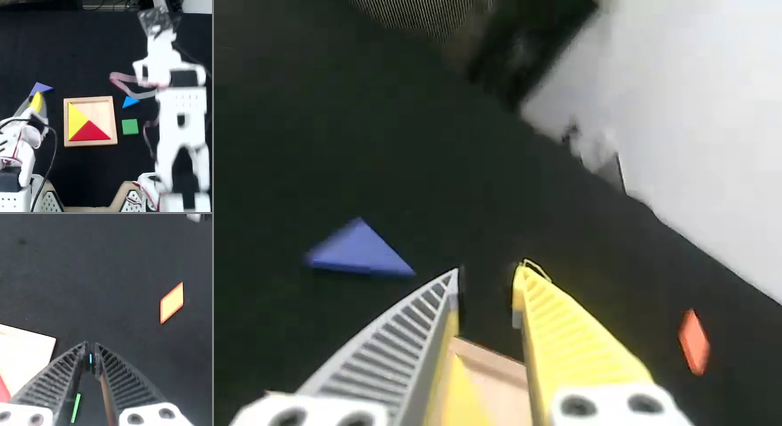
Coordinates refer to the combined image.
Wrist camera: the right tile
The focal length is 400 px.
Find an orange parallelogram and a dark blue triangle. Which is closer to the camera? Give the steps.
Orange parallelogram: at (692, 339), depth ≈ 41.5 cm
Dark blue triangle: at (360, 252), depth ≈ 25.8 cm
Compare the depths: 25.8 < 41.5
Closer to the camera: dark blue triangle
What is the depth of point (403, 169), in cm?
33.3
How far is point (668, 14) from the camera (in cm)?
102.5
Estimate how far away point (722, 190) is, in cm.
91.1
